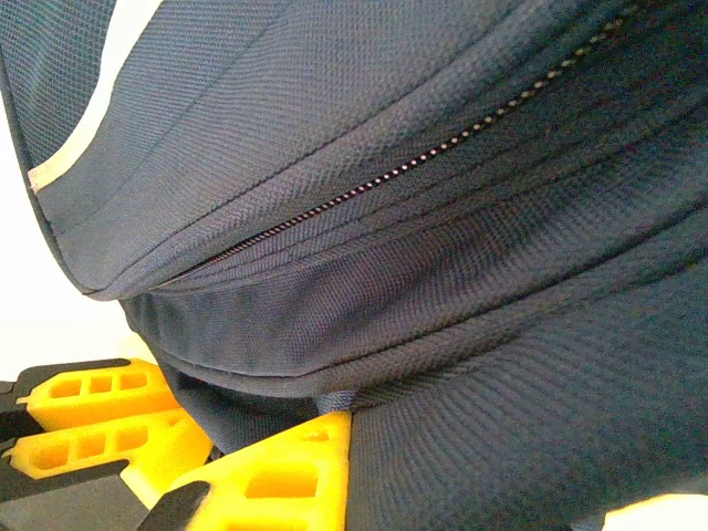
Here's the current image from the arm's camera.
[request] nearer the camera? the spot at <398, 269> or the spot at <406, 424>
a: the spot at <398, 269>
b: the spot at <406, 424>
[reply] b
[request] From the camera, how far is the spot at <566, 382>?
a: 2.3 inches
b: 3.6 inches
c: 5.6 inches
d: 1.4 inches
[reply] a
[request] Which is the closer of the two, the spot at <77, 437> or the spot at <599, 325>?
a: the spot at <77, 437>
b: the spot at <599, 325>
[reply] b
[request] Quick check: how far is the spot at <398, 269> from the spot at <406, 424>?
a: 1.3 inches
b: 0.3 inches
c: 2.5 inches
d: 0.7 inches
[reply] a
